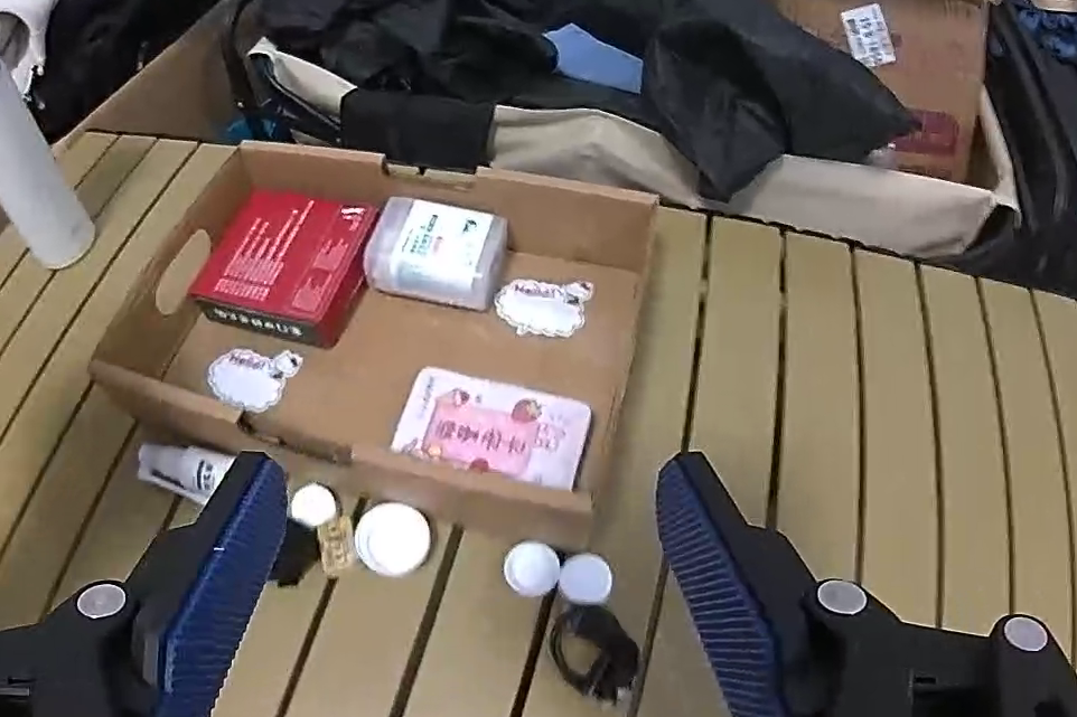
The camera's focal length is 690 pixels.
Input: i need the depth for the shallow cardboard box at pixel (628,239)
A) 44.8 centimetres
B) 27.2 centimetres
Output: A) 44.8 centimetres
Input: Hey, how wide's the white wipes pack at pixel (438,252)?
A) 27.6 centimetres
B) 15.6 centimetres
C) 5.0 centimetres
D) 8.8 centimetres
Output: D) 8.8 centimetres
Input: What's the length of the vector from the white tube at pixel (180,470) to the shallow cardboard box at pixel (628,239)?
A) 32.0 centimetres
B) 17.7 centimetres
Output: A) 32.0 centimetres
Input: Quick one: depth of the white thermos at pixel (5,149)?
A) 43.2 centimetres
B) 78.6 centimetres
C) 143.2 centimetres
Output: A) 43.2 centimetres
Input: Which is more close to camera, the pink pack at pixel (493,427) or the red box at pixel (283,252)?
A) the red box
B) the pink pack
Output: B) the pink pack
